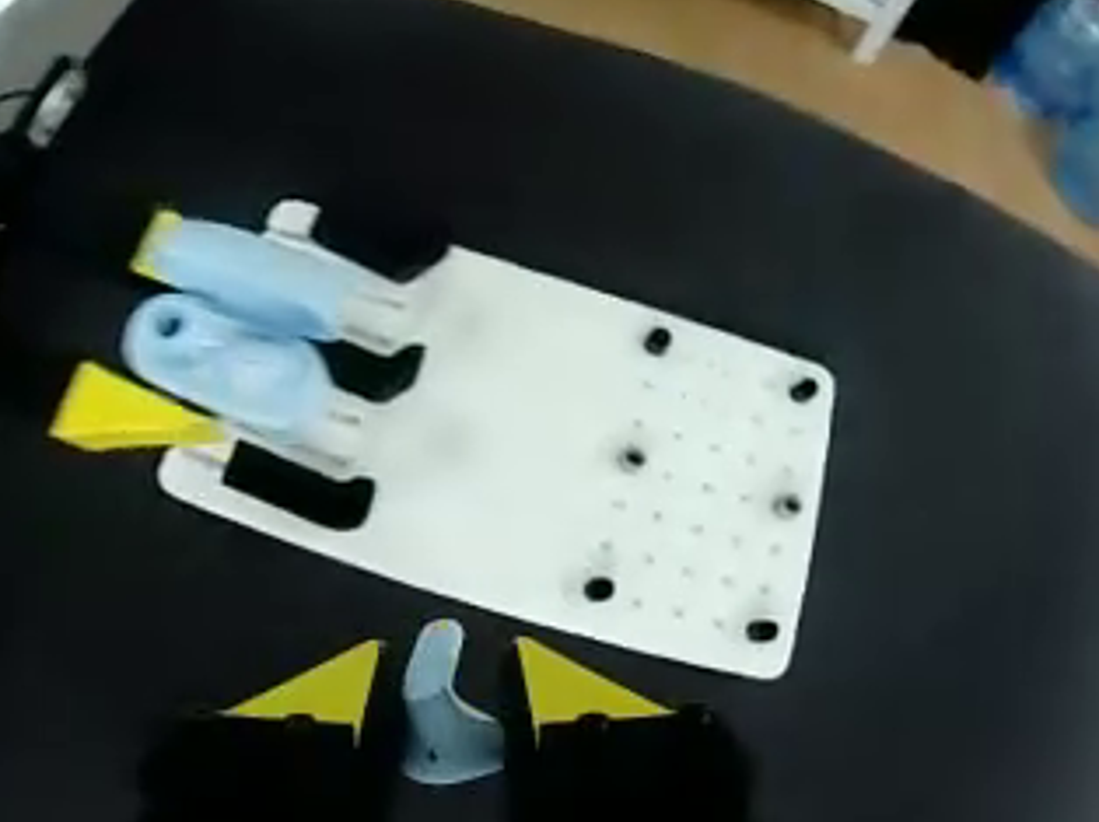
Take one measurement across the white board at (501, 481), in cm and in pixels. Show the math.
Physical size: about 15.6 cm
Edges: (463, 600), (566, 284)
Apparent size = sqrt((566 - 463)^2 + (600 - 284)^2) = 332 px
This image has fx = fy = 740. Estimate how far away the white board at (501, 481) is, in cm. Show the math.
Depth = focal length * physical size / apparent size = 740 * 15.6 / 332 = 34.8 cm
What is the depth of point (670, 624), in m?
0.30
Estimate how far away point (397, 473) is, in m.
0.32
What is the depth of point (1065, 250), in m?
0.41
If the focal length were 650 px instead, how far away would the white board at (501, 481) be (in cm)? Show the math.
Depth = focal length * physical size / apparent size = 650 * 15.6 / 332 = 30.5 cm
